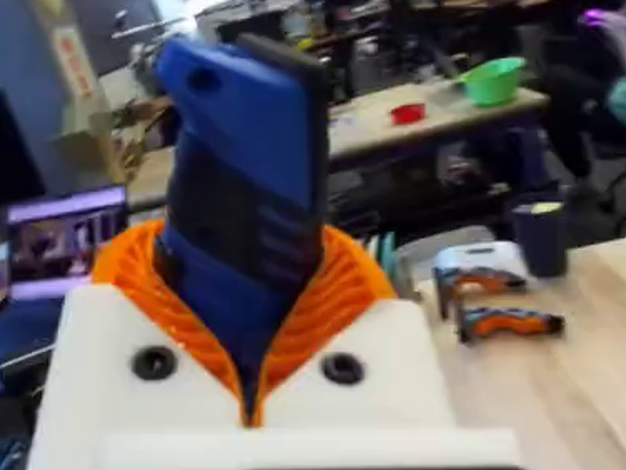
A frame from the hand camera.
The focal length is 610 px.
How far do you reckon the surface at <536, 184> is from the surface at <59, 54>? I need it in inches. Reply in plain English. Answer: The surface at <536, 184> and the surface at <59, 54> are 92.2 inches apart.
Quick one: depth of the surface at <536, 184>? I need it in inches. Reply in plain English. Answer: The surface at <536, 184> is at a depth of 94.9 inches.
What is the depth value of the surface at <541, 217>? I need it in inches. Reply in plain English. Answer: The z-distance from the camera to the surface at <541, 217> is 33.7 inches.
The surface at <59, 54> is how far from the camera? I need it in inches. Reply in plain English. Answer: Seen from the camera, the surface at <59, 54> lies at a depth of 117.3 inches.
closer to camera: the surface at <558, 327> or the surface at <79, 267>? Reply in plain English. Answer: Between the surface at <558, 327> and the surface at <79, 267>, the one more in the foreground is the surface at <558, 327>.
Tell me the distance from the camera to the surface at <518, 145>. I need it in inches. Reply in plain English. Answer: In camera coordinates, the surface at <518, 145> has a depth of 95.3 inches.
